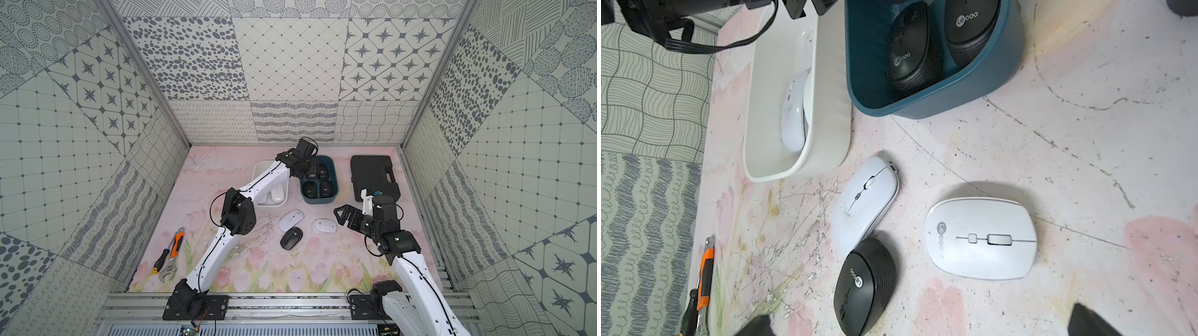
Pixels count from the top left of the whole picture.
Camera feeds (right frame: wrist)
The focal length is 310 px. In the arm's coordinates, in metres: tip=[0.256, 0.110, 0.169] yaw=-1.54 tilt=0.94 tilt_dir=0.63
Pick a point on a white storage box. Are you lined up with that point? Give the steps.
White storage box: pixel (835, 97)
Spot straight below the gripper: (1060, 284)
Gap right in the image ≈ -0.219 m
Gap up in the image ≈ 0.177 m
Image right, in the arm's axes = (cos(yaw), sin(yaw)) = (cos(-1.54), sin(-1.54)) = (0.031, -1.000)
Image up, in the arm's axes = (-sin(yaw), cos(yaw)) = (1.000, 0.031)
Move = gap right × image right + gap up × image up = -0.219 × (0.031, -1.000) + 0.177 × (1.000, 0.031) = (0.170, 0.224) m
Goal = tip + move = (0.256, 0.110) + (0.170, 0.224) = (0.426, 0.334) m
Distance to move = √(0.170² + 0.224²) = 0.281 m
Lined up (within 0.02 m)? 0.281 ≥ 0.02, so no
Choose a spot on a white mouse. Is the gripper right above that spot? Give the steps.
White mouse: pixel (796, 111)
Spot straight below the gripper: (1060, 284)
Gap right in the image ≈ -0.314 m
Gap up in the image ≈ 0.187 m
Image right, in the arm's axes = (cos(yaw), sin(yaw)) = (cos(-1.54), sin(-1.54)) = (0.031, -1.000)
Image up, in the arm's axes = (-sin(yaw), cos(yaw)) = (1.000, 0.031)
Move = gap right × image right + gap up × image up = -0.314 × (0.031, -1.000) + 0.187 × (1.000, 0.031) = (0.177, 0.320) m
Goal = tip + move = (0.256, 0.110) + (0.177, 0.320) = (0.433, 0.430) m
Distance to move = √(0.177² + 0.320²) = 0.366 m
Lined up (within 0.02 m)? 0.366 ≥ 0.02, so no
